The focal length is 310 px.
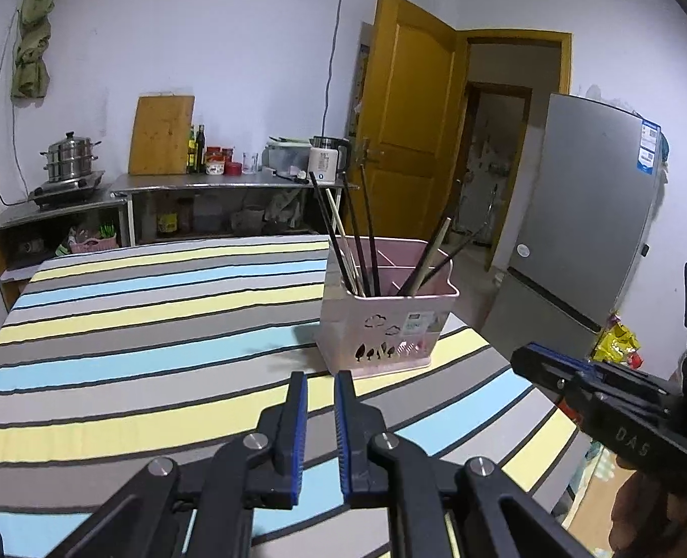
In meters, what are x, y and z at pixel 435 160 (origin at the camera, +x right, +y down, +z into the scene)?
(0.613, -0.782, 1.890)

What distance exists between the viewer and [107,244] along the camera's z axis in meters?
0.986

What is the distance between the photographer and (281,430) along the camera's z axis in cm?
8.1

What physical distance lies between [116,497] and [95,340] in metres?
0.368

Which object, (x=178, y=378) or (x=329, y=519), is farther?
(x=178, y=378)

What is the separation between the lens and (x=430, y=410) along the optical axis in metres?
0.317

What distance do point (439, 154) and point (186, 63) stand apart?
1.619 meters

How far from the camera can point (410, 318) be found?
13.25 inches

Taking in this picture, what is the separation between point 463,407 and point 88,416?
41.4cm

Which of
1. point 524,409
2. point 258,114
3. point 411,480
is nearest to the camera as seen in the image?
point 411,480

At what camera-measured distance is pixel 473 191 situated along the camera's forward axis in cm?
356.8

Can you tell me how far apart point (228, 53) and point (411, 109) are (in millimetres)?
1065

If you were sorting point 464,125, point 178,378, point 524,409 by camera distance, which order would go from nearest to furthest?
point 178,378, point 524,409, point 464,125

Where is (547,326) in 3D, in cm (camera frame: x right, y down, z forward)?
(78.9, 16.5, 100.1)

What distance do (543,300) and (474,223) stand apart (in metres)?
3.053

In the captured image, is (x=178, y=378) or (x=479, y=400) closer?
(x=178, y=378)

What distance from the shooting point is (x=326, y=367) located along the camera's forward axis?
1.170 ft

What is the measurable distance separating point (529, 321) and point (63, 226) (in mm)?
1963

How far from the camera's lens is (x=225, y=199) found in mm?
1532

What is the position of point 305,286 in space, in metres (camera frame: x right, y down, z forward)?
(-0.065, 0.013, 0.530)

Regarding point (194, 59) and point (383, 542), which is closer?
point (383, 542)

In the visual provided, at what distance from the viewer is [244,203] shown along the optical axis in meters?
1.599

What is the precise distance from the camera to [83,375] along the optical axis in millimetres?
245
